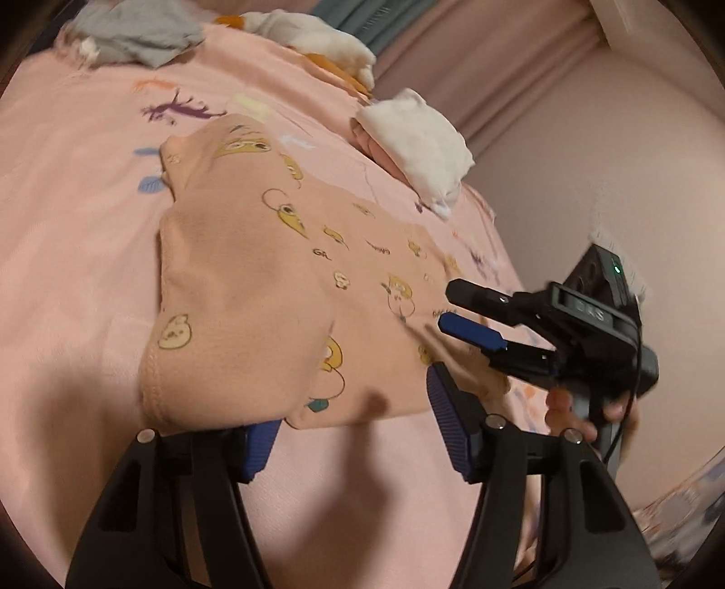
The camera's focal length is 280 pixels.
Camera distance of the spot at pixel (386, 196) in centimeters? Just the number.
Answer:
41.1
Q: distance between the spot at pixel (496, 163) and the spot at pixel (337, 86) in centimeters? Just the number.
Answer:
129.9
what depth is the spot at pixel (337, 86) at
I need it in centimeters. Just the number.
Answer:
47.9
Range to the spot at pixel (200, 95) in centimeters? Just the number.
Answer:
23.6
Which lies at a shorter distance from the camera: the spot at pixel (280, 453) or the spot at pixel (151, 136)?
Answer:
spot at pixel (280, 453)
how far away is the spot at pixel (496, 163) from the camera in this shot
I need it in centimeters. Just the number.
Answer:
139.4
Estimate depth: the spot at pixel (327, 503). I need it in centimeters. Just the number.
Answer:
8.6
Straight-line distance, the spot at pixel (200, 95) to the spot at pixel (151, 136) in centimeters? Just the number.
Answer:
15.9
